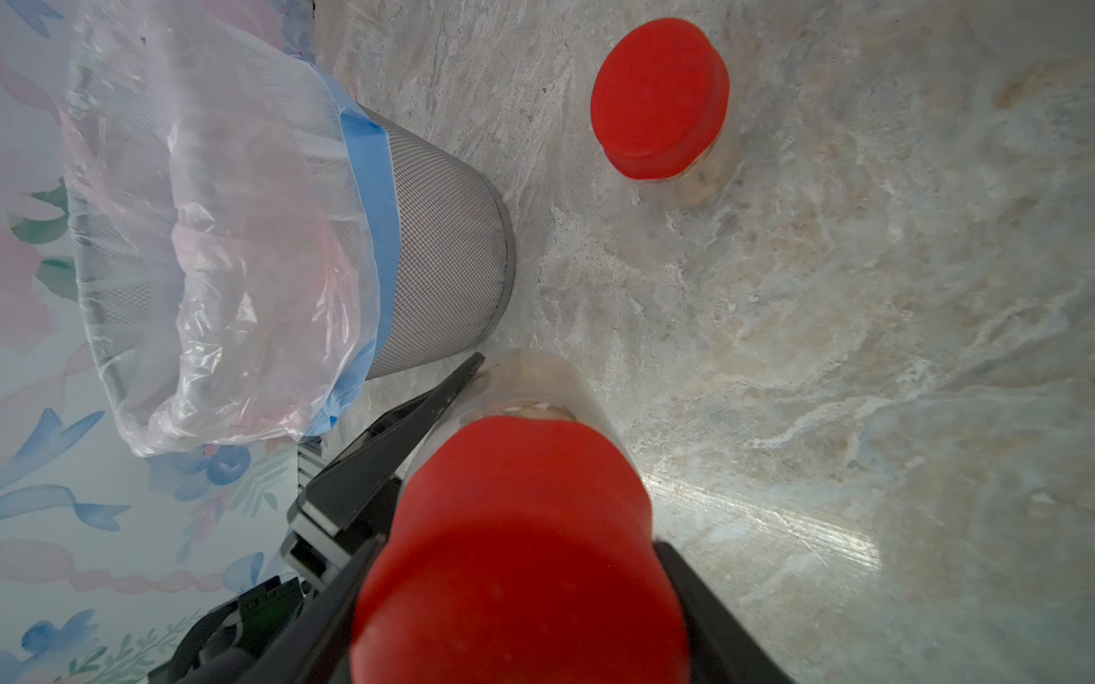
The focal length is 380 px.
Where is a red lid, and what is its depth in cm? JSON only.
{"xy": [663, 79], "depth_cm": 20.1}
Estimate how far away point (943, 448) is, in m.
0.244
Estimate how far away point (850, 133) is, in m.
0.258
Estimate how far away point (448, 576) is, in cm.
6.2
